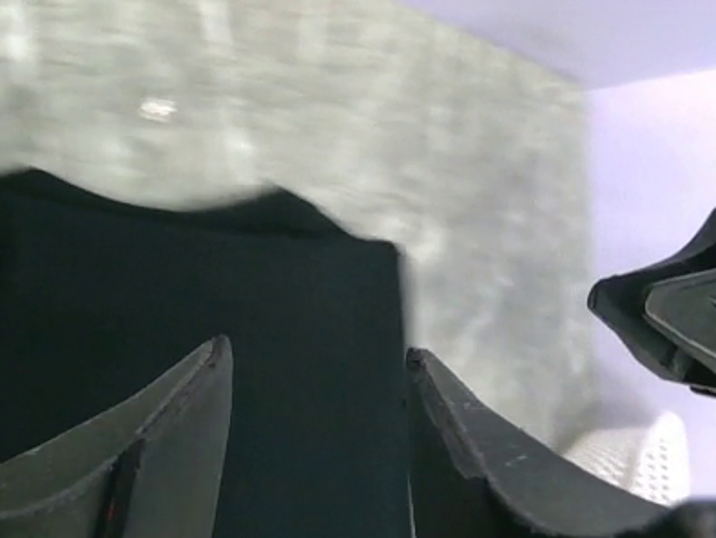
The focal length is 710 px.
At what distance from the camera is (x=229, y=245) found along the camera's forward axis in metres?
0.311

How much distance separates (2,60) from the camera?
0.788ft

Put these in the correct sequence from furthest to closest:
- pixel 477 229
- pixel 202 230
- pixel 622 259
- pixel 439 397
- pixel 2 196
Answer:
pixel 622 259, pixel 477 229, pixel 202 230, pixel 2 196, pixel 439 397

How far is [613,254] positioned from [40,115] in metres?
0.694

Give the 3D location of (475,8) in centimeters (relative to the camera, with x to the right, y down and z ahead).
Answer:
(8.1, -17.9, 48.9)

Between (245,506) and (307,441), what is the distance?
49mm

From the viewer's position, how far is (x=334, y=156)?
1.302ft

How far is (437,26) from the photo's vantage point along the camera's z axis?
0.504m

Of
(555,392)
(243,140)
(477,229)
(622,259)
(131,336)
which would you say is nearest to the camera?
(131,336)

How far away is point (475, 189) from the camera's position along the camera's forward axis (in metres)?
0.546

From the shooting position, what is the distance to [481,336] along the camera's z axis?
0.550 meters

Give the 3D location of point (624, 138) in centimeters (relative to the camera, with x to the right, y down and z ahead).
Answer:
(29.8, -14.6, 79.9)

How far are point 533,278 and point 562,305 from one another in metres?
0.083

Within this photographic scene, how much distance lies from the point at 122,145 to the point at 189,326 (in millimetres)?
78

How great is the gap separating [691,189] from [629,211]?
67 mm

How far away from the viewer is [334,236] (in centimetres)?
38.2

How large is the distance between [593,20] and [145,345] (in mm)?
436

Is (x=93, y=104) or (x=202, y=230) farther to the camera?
(x=202, y=230)

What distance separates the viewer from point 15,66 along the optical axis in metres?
0.244

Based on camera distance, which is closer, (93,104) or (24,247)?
(24,247)

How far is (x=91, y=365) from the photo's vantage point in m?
0.256

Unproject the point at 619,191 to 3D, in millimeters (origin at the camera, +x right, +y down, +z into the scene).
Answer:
(295, -88, 806)

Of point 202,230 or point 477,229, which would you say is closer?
point 202,230
